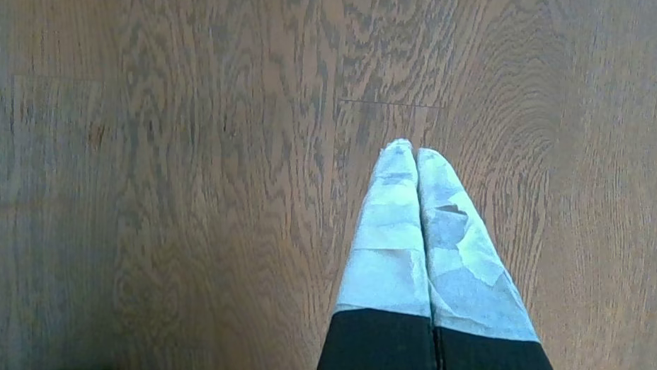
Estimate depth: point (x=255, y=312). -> Approximately 59.5cm.
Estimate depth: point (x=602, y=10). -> Approximately 51.7cm.
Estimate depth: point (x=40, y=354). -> Approximately 62.4cm.
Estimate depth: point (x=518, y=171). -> Approximately 54.8cm.
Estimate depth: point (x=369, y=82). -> Approximately 55.0cm.
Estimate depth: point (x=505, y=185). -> Approximately 55.1cm.
